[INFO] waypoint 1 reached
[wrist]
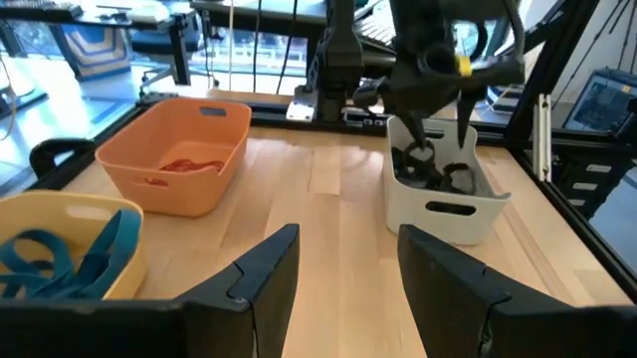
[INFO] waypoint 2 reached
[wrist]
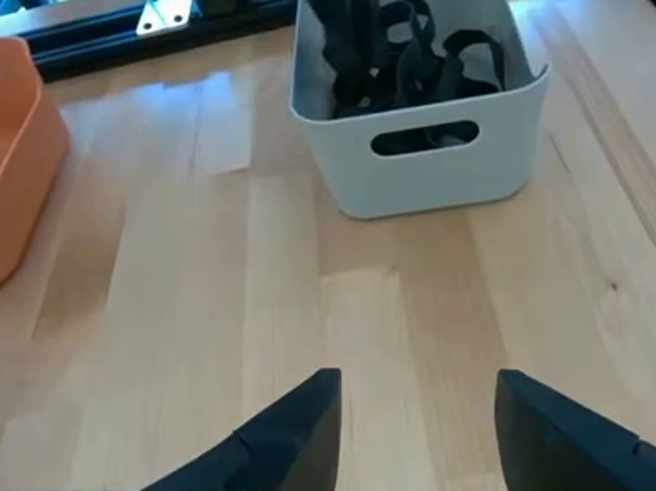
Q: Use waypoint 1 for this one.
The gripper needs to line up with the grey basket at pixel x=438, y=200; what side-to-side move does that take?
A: With respect to the gripper tips, the lateral displacement of the grey basket at pixel x=438, y=200 is 12.1 cm right.
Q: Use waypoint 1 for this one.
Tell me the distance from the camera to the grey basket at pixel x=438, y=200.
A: Seen from the camera, the grey basket at pixel x=438, y=200 lies at a depth of 36.2 cm.
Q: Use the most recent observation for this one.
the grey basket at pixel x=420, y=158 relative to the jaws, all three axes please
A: For the jaws to reach the grey basket at pixel x=420, y=158, they need to travel 1.7 cm right, 3.0 cm up and 21.1 cm forward.
